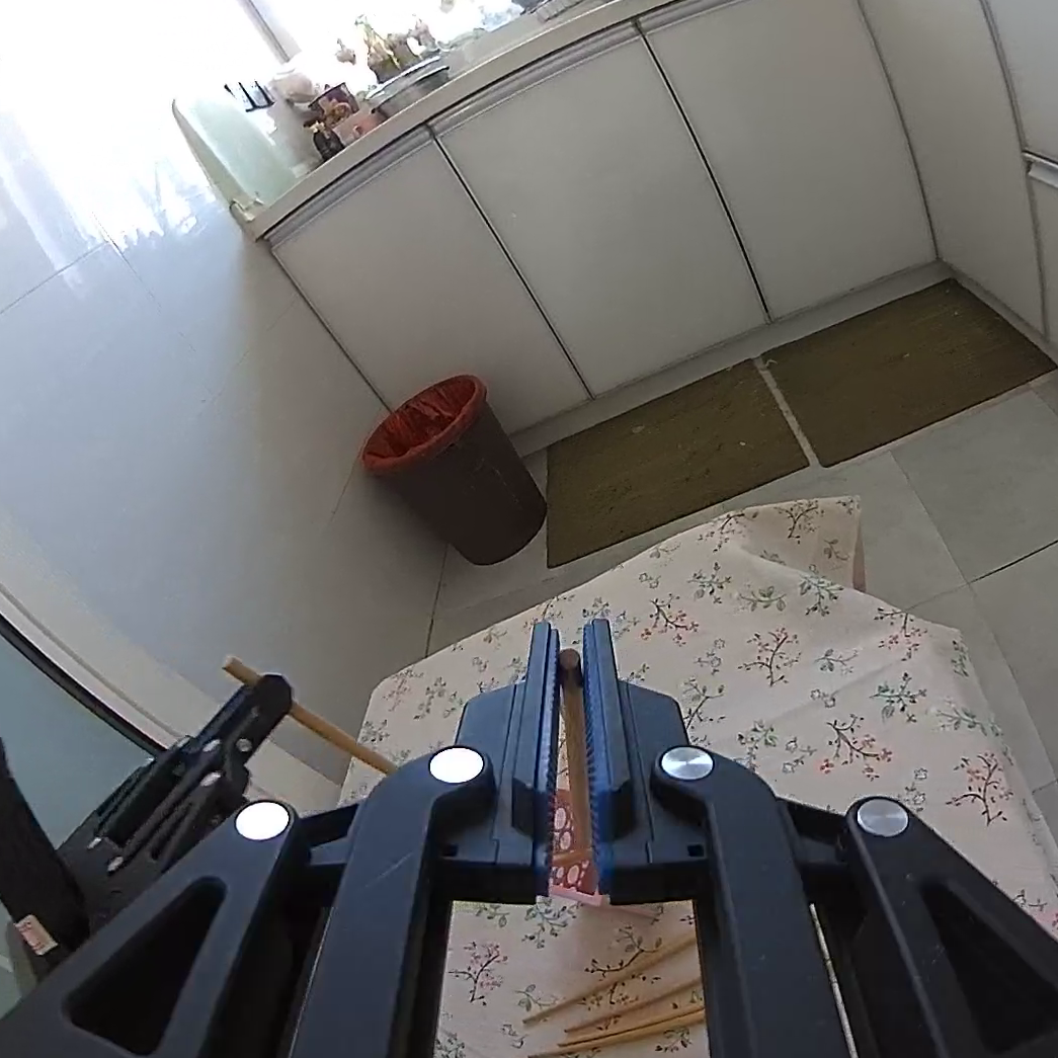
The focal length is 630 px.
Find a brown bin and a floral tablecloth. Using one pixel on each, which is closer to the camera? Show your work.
Brown bin: pixel (462, 469), depth ~ 107.1 cm
Floral tablecloth: pixel (836, 714), depth ~ 42.6 cm
Depths: 42.6 < 107.1
Answer: floral tablecloth
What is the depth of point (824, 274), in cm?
112.4
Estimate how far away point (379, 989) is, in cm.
4.2
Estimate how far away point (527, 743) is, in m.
0.089
